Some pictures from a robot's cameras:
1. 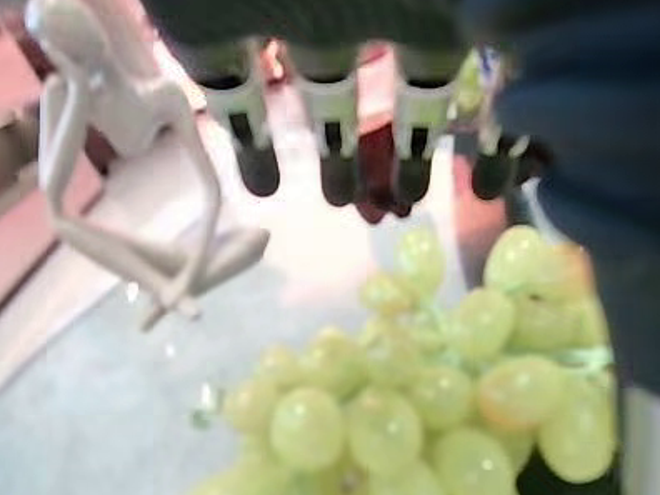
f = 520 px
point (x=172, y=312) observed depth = 35.8 centimetres
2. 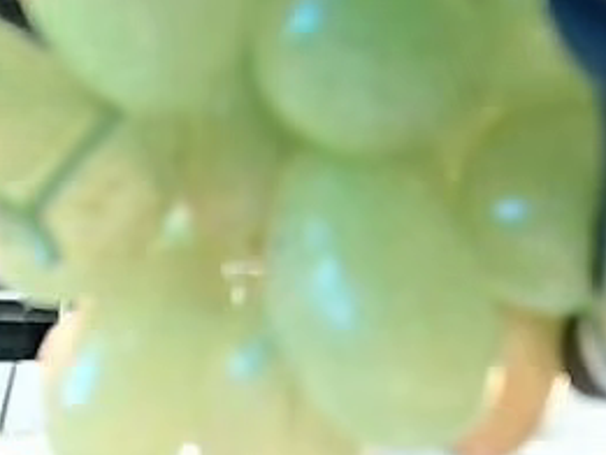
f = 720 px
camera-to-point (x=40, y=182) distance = 7.1 centimetres
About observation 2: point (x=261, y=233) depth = 8.0 centimetres
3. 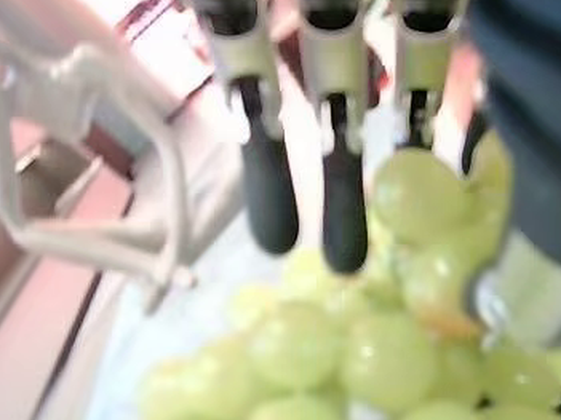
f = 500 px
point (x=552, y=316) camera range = 8.0 centimetres
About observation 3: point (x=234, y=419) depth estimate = 10.8 centimetres
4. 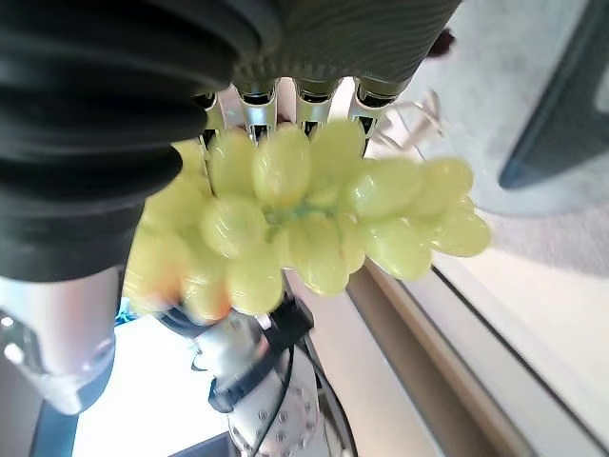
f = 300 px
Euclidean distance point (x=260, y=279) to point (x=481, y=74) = 68.6 centimetres
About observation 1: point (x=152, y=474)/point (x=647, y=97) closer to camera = point (x=647, y=97)
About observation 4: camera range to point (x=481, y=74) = 57.0 centimetres
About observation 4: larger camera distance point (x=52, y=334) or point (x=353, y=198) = point (x=353, y=198)
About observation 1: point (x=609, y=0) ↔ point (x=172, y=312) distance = 34.4 centimetres
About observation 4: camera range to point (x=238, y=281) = 10.1 centimetres
